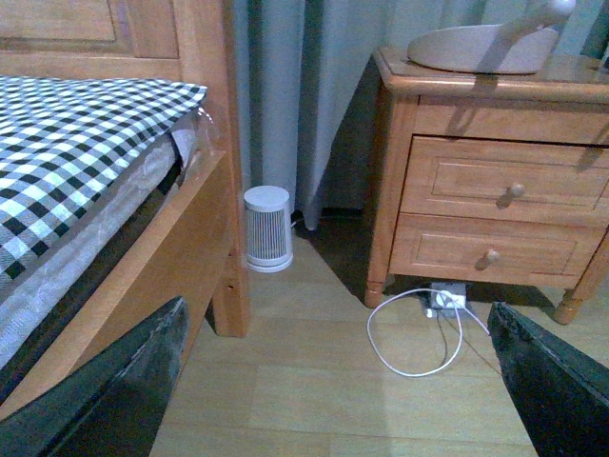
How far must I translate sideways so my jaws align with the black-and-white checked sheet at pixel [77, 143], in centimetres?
left by 17.6
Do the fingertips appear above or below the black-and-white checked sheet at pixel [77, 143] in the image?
below
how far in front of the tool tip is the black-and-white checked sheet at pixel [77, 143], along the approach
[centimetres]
19.7
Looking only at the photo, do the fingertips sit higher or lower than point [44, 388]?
higher
